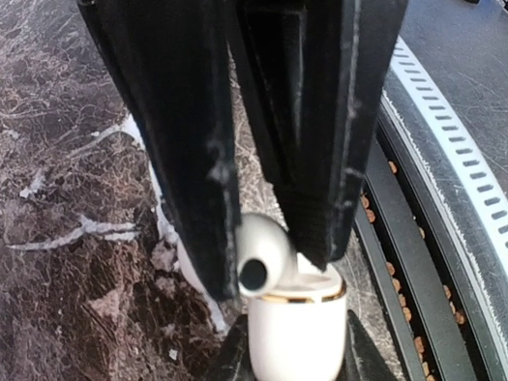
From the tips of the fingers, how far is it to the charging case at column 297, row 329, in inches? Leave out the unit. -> 1.6
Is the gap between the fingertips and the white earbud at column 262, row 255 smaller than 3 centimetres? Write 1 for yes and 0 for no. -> 0
